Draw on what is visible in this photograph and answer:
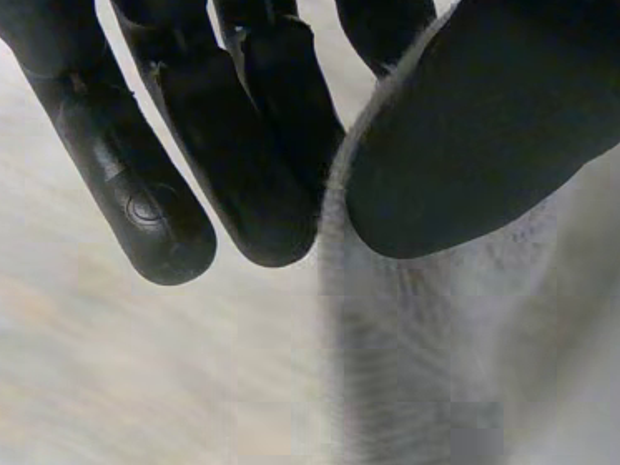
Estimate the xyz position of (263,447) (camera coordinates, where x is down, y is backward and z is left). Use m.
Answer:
(0.191, -0.570, 0.041)

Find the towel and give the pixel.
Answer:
[411,420]

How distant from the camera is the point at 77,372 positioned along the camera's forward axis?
0.56m

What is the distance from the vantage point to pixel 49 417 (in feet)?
1.83

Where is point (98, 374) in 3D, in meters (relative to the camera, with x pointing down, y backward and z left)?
(0.124, -0.567, 0.182)

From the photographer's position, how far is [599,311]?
603mm

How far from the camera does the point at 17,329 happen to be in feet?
1.86

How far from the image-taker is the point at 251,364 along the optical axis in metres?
0.58

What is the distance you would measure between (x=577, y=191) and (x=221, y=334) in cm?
36.9

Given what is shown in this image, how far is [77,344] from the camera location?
0.57 metres

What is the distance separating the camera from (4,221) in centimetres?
57.9

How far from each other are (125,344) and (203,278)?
0.290 feet

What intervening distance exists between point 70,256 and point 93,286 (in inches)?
1.30

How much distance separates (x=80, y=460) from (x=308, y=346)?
218 mm

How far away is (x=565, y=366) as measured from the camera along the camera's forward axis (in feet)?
1.94
